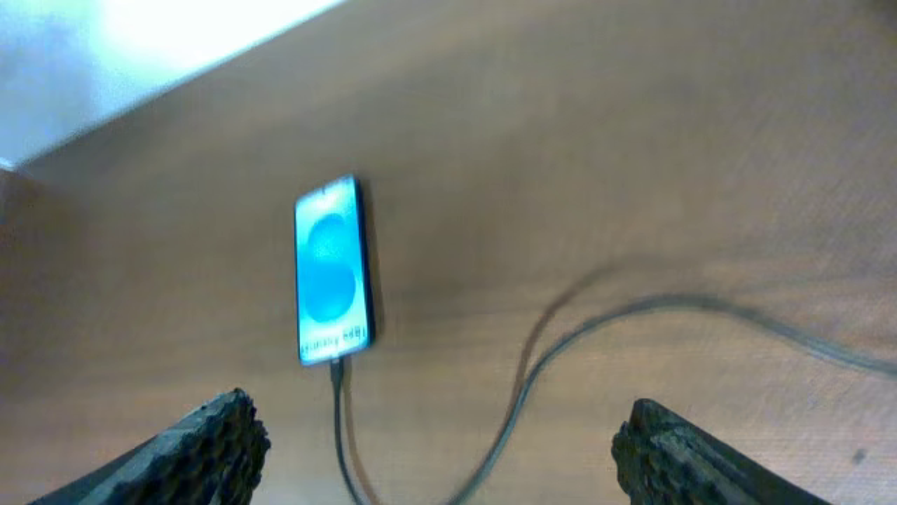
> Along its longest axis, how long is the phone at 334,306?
The object referred to as the phone at 334,306 is roughly 16 centimetres long.
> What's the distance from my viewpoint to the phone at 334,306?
In camera coordinates, the phone at 334,306 has a depth of 38 centimetres.
